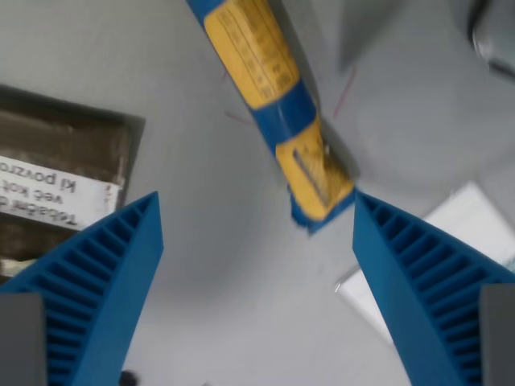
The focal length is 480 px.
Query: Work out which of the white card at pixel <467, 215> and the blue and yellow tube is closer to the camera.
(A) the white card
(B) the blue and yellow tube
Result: (B)
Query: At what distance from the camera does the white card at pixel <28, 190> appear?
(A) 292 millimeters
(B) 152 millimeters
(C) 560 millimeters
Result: (A)
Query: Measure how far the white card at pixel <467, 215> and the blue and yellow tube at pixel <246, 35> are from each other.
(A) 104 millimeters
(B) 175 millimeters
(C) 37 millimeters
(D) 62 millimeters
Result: (B)
